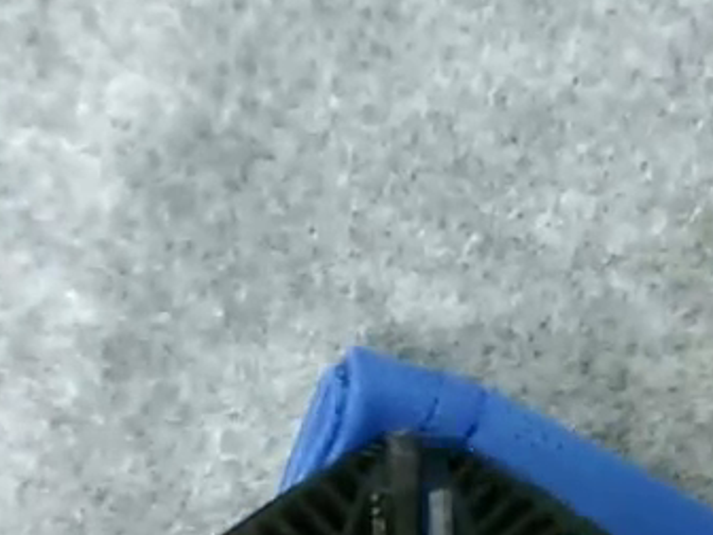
Q1. distance from camera to the spot at [153, 355]?
A1. 12.1 centimetres

Q2. How far is the spot at [450, 90] to the spot at [183, 49]?
A2. 3.1 centimetres

Q3. What distance separates the spot at [204, 313] from the spot at [312, 429]?
A3. 2.0 centimetres

Q4. How much distance separates the camera from the spot at [525, 347]?
A4. 11.8 centimetres

Q5. How far would I have to move to get from the spot at [525, 347] to the spot at [153, 355] in a straight line?
A5. 4.6 centimetres

Q6. distance from camera to the spot at [183, 49]?
A6. 11.5 centimetres

Q7. So how far away from us is the spot at [312, 429] in this picture?
A7. 12.1 centimetres

